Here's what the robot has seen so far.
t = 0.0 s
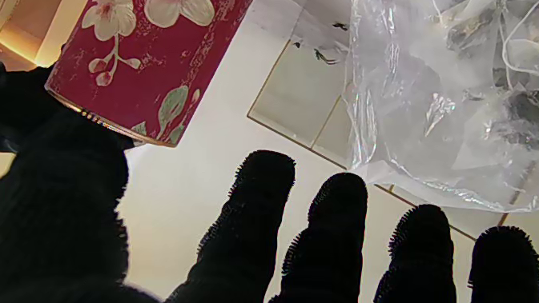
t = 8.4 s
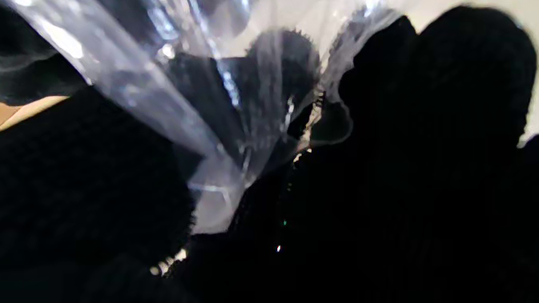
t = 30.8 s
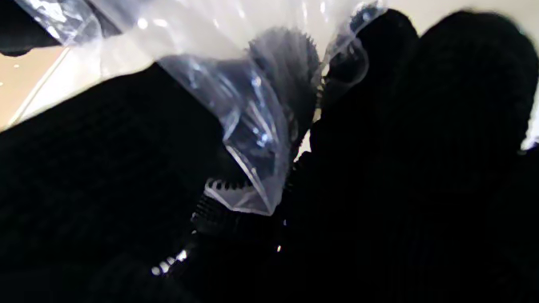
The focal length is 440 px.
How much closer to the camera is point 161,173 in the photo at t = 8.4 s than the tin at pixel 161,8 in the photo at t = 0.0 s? 21.6 centimeters
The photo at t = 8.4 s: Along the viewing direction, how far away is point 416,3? 38.3 centimeters
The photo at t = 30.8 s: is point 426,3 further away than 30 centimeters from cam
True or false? true
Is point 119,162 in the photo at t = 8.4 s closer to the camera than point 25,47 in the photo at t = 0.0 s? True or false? true
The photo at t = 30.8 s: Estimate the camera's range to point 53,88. 52.6 centimeters
